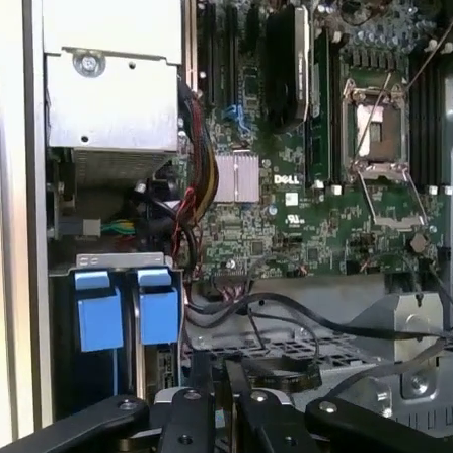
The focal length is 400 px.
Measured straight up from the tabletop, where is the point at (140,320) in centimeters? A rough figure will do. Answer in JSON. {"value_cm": 16}
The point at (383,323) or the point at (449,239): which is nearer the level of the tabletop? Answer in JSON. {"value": "point at (449,239)"}
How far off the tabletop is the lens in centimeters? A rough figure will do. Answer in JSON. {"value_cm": 37}
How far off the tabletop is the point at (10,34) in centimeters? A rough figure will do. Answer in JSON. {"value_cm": 0}
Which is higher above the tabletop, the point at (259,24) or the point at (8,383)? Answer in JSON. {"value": "point at (259,24)"}
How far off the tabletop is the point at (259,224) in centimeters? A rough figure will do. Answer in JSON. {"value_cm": 4}
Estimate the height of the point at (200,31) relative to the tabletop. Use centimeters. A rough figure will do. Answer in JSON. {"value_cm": 4}
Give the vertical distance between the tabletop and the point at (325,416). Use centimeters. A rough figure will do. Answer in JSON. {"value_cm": 29}
